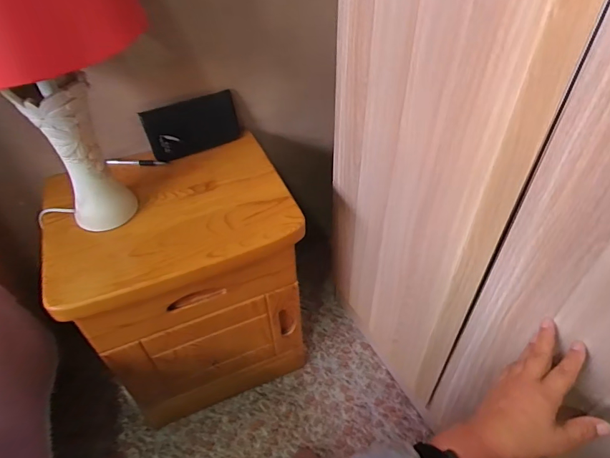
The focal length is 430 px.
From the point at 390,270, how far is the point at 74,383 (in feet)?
2.213

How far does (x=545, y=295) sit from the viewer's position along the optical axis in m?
0.495

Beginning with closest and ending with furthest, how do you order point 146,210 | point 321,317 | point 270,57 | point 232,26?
point 146,210 < point 232,26 < point 270,57 < point 321,317

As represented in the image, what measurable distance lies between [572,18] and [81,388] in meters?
1.009

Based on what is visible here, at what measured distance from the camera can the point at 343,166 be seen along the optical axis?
2.682ft

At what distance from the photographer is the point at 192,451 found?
0.908 metres

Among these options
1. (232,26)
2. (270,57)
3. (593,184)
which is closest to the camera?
(593,184)

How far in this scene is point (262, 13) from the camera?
2.920 feet

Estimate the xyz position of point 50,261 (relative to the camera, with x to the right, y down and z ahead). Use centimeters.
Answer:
(-38.3, 4.9, 65.0)

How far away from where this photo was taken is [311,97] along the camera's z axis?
1.028 metres

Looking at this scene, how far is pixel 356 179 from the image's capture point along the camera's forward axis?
0.789 metres

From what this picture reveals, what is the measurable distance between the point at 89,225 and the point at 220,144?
11.63 inches

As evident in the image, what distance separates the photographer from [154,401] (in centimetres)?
90.9

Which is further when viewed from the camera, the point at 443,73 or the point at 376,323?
the point at 376,323

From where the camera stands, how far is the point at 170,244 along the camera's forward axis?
0.680 metres

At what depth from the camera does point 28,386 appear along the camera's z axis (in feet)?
2.568

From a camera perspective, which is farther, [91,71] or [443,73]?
[91,71]

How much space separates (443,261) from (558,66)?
323mm

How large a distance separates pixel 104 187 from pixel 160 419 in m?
0.556

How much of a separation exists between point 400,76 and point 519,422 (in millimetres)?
435

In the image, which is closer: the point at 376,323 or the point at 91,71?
the point at 91,71

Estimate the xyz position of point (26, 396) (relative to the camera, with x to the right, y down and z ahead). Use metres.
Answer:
(-0.493, 0.297, 0.764)

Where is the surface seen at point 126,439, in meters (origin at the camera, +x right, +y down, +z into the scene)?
(-0.382, 0.449, 0.924)
